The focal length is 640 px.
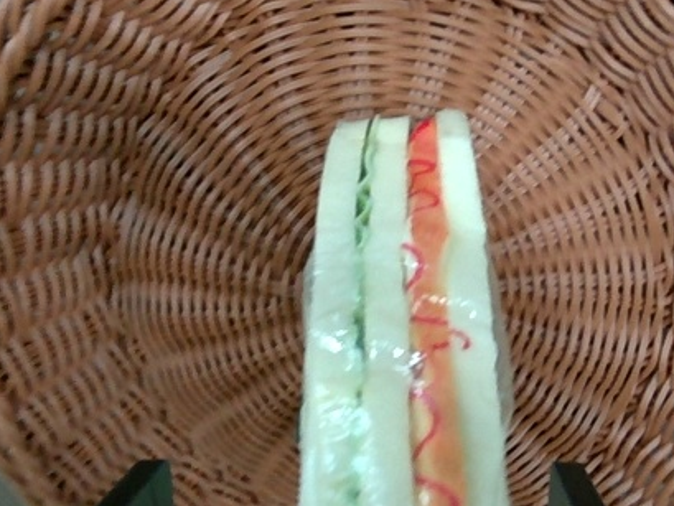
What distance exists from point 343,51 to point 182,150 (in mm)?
69

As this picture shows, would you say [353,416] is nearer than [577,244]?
Yes

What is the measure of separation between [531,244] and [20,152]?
17.8 cm

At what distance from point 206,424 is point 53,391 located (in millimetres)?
58

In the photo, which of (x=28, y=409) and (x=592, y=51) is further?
(x=28, y=409)

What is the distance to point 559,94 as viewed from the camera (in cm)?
22.1

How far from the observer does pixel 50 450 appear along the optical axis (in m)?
0.241

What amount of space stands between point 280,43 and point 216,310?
0.336 ft

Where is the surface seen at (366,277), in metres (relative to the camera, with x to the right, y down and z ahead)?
(0.009, 0.007, 0.179)

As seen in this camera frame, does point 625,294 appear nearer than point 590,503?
No

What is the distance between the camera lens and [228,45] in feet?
0.774

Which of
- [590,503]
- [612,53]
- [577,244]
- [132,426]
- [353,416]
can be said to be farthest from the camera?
[132,426]

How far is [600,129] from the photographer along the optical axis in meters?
0.221

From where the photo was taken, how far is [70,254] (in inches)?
9.86

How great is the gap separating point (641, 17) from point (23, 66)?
0.190 metres

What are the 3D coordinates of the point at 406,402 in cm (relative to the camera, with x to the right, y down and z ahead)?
(1.7, 3.7, 15.6)

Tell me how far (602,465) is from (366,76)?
175 millimetres

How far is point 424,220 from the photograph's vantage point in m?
0.186

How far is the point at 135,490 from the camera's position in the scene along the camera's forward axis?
136mm

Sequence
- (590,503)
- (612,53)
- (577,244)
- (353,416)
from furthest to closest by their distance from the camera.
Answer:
1. (577,244)
2. (612,53)
3. (353,416)
4. (590,503)

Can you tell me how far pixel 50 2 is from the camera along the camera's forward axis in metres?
0.197

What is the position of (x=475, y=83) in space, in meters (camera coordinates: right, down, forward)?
(0.050, -0.061, 0.226)

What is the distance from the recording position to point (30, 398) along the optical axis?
0.240 meters
